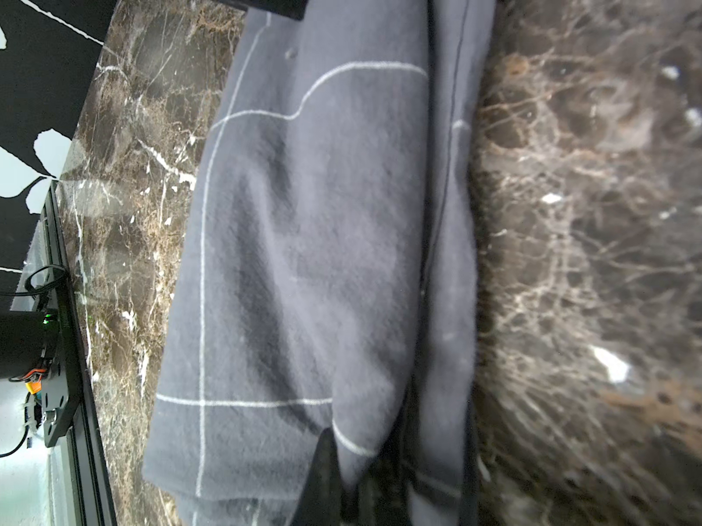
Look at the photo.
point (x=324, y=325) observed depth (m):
0.091
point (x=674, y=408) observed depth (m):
0.063
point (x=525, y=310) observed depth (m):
0.080
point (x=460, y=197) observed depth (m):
0.088
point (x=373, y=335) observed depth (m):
0.080
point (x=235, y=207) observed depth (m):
0.106
